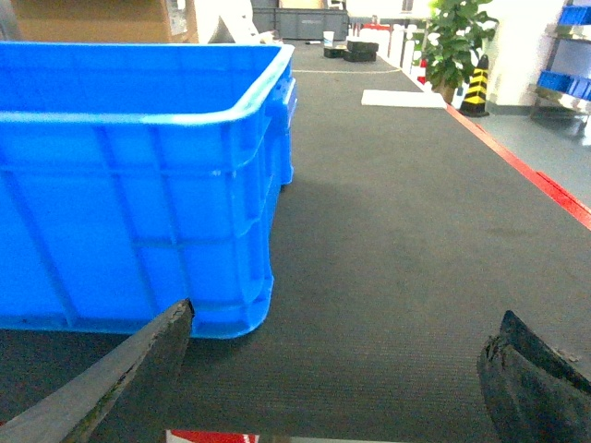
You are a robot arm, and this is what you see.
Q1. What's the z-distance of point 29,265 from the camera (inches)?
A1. 9.5 in

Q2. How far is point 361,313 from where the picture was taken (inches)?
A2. 12.1 in

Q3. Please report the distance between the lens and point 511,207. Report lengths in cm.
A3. 47.5 cm

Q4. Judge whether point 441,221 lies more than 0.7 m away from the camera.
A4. no

